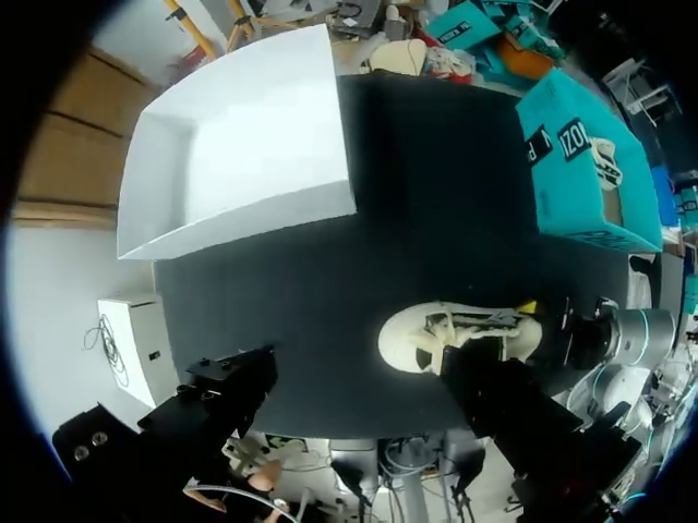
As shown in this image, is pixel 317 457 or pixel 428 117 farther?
pixel 317 457

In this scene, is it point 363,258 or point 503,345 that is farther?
point 363,258

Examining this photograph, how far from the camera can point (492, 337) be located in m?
0.25

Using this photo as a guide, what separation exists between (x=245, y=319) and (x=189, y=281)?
143 mm

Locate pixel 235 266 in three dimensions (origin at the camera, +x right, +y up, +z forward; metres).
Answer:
(-0.200, 0.003, 0.342)

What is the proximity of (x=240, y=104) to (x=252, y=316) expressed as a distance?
0.41 meters

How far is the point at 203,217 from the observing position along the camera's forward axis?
1.123 feet

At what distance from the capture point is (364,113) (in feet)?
1.07

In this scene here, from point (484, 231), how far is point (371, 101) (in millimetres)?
292

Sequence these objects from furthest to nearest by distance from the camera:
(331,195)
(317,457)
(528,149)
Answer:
(317,457) > (528,149) > (331,195)

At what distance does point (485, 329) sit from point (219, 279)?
0.41 m

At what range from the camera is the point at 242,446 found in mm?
1132

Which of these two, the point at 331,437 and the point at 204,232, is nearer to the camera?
the point at 204,232

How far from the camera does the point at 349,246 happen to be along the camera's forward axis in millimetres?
334

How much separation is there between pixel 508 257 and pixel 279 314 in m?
0.38

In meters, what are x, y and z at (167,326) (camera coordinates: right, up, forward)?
(-0.403, -0.124, 0.356)

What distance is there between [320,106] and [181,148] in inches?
12.56

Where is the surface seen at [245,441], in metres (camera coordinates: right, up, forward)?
(-0.779, -1.222, 1.136)

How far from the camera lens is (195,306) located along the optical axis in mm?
349

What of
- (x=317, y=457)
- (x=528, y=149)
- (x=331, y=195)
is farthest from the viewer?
(x=317, y=457)

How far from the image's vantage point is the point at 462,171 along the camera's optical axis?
0.32m

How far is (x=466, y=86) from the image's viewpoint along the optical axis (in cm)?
31.4

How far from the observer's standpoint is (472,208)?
32.3 cm
